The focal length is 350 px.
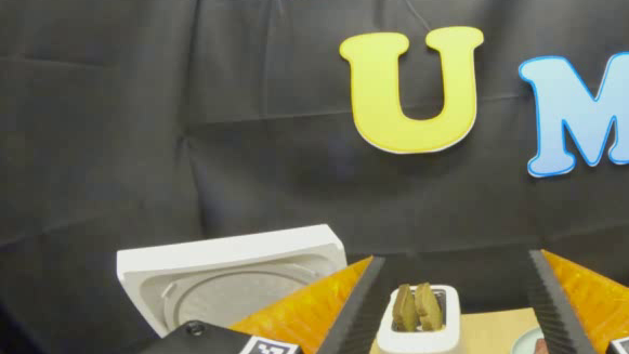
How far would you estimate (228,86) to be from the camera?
38.93 inches

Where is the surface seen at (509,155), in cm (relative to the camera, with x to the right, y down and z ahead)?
(45.8, -4.7, 72.6)

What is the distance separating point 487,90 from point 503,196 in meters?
0.304

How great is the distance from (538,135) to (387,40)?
47.9 cm

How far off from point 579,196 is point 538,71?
377 millimetres

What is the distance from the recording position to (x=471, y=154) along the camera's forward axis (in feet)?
2.507

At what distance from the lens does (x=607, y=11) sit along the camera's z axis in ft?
1.784

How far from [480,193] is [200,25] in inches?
40.13

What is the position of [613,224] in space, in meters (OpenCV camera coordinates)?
(0.716, 0.186, 0.629)

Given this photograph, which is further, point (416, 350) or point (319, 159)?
point (319, 159)

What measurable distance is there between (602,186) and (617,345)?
33.04 inches

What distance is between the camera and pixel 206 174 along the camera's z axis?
1.041 m

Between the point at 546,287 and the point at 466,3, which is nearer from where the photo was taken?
the point at 546,287

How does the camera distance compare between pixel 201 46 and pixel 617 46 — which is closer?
pixel 617 46

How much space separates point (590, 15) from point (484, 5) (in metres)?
0.297

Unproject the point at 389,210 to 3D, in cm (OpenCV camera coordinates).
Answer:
(18.4, 9.8, 86.2)

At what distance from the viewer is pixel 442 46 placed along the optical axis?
2.489 feet

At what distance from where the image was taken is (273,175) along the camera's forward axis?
0.963 metres

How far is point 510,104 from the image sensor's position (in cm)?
70.7

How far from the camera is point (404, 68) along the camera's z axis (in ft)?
2.669

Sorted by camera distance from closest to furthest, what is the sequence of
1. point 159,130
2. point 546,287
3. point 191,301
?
point 546,287 → point 191,301 → point 159,130

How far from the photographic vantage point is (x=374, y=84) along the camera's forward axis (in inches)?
33.11

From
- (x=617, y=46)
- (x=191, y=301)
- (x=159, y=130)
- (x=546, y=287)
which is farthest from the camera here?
(x=159, y=130)
